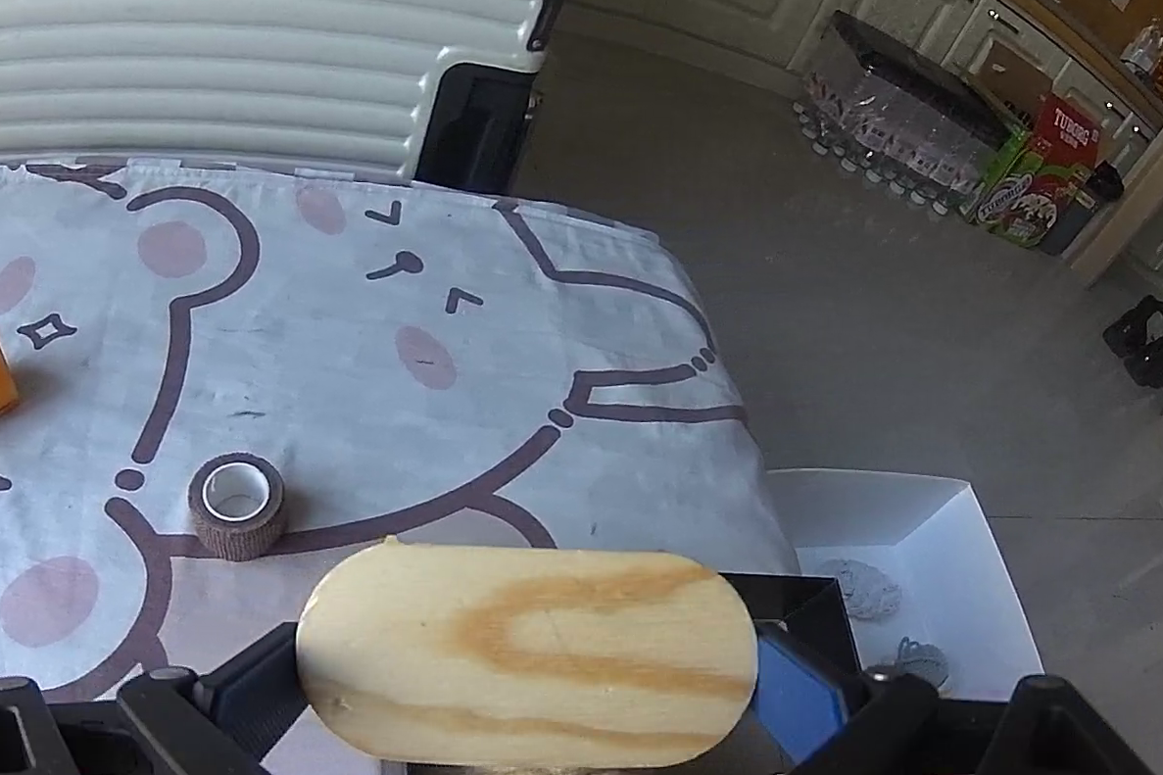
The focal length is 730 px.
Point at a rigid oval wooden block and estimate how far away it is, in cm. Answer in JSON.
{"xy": [429, 653], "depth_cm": 12.6}
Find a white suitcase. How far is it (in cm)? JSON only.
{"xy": [255, 16], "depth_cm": 36.7}
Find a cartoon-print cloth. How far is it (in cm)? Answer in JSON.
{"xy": [461, 369], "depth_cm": 41.1}
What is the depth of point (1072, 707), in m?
0.08
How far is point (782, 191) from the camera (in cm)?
106.8
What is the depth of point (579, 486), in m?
0.39
